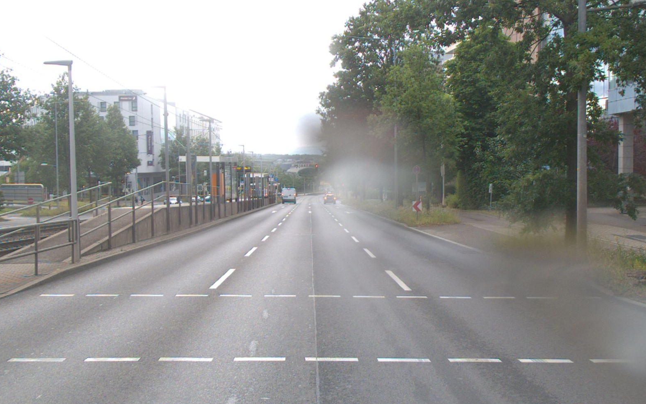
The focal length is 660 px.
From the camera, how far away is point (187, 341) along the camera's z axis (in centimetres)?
709

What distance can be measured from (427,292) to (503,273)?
132 inches

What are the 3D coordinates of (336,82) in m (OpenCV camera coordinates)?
(1.01, -8.51, 49.80)

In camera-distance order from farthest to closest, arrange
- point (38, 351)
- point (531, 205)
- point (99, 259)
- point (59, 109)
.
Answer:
point (59, 109) > point (531, 205) > point (99, 259) > point (38, 351)

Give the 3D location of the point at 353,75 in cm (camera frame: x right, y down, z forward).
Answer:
(200, -790, 4344)

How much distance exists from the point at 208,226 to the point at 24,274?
18073 millimetres

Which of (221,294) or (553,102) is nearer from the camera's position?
(221,294)

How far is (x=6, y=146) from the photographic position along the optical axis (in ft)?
162

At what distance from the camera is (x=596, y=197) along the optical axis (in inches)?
650

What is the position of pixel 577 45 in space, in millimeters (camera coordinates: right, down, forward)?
(5052, -2969, 13178)

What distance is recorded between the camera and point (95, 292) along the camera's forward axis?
10827 millimetres

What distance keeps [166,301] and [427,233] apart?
63.1 feet

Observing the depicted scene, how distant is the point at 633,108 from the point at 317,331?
444 inches

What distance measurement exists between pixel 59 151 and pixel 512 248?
62943mm

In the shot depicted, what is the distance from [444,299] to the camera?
10.2 m

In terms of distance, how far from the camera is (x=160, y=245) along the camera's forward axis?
20.4 meters

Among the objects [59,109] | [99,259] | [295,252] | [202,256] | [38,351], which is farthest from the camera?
[59,109]

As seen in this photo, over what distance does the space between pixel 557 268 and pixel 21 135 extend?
46.7 m

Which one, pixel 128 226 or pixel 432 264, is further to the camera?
pixel 128 226

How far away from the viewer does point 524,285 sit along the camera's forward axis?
12.0m

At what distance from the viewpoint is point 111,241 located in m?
17.5

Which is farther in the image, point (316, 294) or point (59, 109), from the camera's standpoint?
point (59, 109)

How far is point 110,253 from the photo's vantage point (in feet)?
53.5
